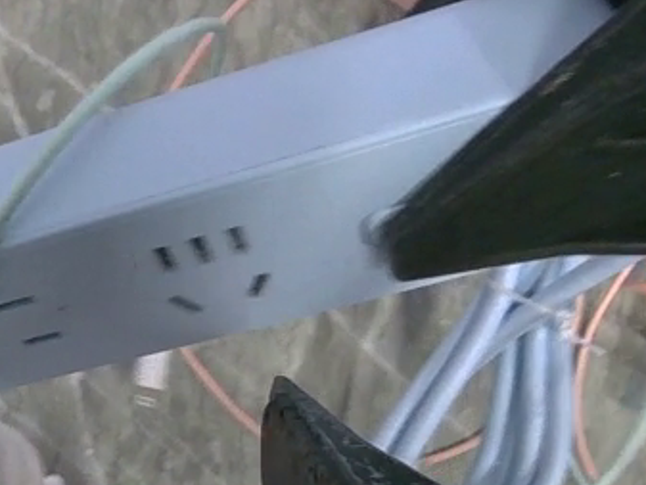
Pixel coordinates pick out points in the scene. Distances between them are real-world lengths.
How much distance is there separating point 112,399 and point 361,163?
186 mm

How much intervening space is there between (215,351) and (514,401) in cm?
10.1

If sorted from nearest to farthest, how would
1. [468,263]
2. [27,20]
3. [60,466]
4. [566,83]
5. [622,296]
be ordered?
[566,83] < [468,263] < [60,466] < [27,20] < [622,296]

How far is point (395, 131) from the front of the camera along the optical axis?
13.0cm

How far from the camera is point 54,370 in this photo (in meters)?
0.155

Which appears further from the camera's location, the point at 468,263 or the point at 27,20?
the point at 27,20

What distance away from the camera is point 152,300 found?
0.477 ft

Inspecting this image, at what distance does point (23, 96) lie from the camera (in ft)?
0.956

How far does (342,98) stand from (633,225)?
2.00 inches

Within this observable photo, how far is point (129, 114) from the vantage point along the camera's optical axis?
0.462ft

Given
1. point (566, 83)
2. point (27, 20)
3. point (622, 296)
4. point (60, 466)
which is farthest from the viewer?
point (622, 296)

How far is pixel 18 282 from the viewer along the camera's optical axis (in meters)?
0.133

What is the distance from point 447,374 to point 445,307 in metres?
0.065

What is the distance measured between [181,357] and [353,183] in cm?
17.8

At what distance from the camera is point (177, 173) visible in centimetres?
13.0

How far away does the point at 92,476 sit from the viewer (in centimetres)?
27.9

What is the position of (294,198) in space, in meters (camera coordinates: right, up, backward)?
(-0.005, 0.007, -0.134)

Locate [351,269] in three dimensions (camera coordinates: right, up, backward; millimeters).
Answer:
(4, -5, -152)

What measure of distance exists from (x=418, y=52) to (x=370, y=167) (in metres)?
0.021

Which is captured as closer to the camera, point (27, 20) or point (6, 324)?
point (6, 324)

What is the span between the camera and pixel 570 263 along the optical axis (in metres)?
0.271

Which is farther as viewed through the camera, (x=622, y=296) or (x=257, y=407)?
(x=622, y=296)

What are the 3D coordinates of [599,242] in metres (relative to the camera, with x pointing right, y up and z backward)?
(0.043, 0.000, -0.145)
